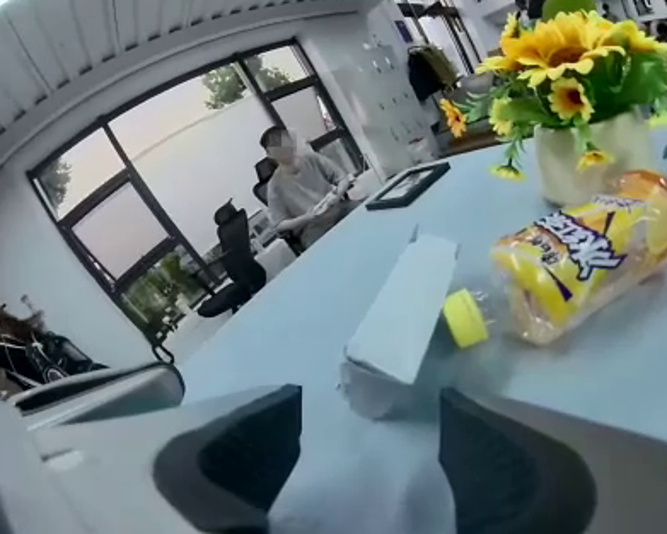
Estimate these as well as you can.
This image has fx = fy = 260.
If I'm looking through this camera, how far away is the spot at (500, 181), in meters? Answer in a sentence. Relative to the camera, the spot at (500, 181) sits at a depth of 0.297 m.
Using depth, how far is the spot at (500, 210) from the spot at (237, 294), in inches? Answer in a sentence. A string stretched from the spot at (500, 210) to the spot at (237, 294) would measure 83.0 in.
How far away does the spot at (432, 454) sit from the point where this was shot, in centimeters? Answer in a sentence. Looking through the camera, the spot at (432, 454) is about 11.1 cm away.
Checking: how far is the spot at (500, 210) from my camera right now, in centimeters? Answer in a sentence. The spot at (500, 210) lies at roughly 24.8 cm from the camera.
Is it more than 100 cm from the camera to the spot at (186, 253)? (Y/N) Y.
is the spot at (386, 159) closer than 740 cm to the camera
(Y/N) Y.
